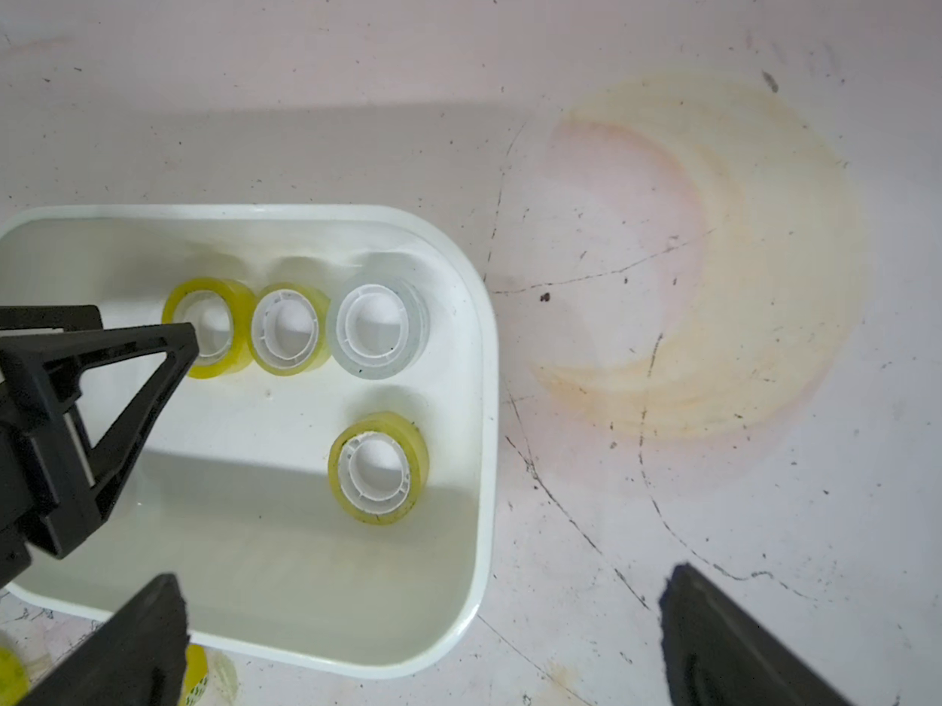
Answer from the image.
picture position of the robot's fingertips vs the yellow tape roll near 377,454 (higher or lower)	lower
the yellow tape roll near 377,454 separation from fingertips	0.159 m
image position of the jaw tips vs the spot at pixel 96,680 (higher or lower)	higher
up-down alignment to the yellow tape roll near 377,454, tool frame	down 0.085 m
